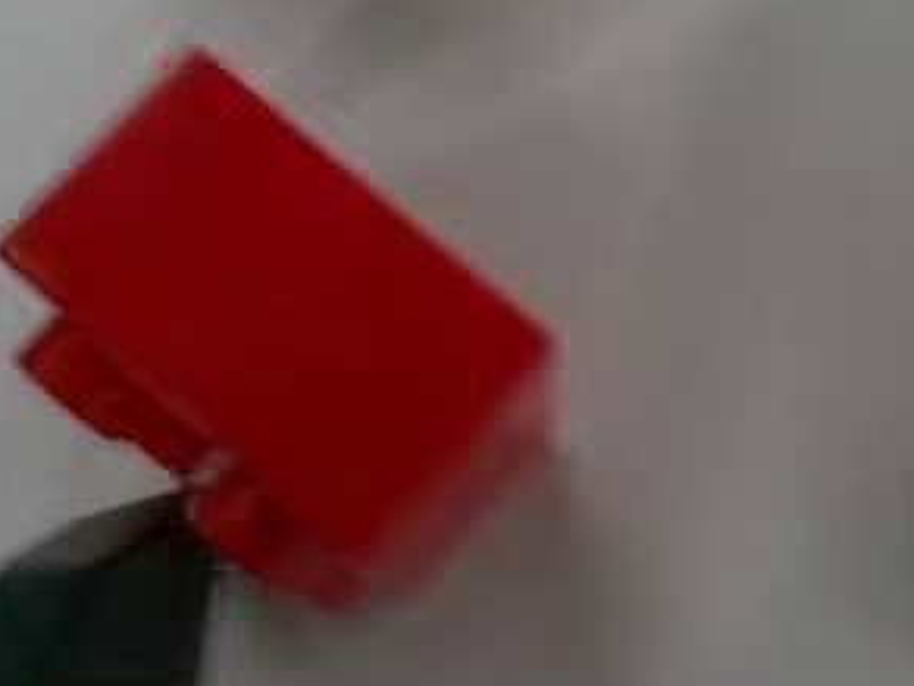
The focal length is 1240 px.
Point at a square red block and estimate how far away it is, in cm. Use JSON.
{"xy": [261, 327], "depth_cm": 8.5}
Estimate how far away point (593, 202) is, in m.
0.114
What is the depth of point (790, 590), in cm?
10.6
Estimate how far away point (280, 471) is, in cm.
8.3
